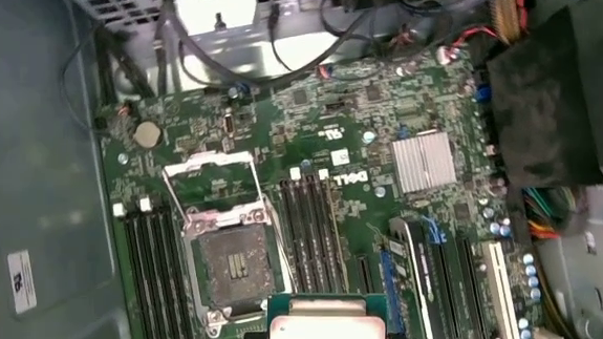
Can you tell whether the silver heatsink seen at (423, 161) is broader than 20 millimeters?
Yep.
How far away does the green motherboard seen at (368, 129) sit from the point where this was shot (mm)? Reply in plain English.
331 millimeters or so.
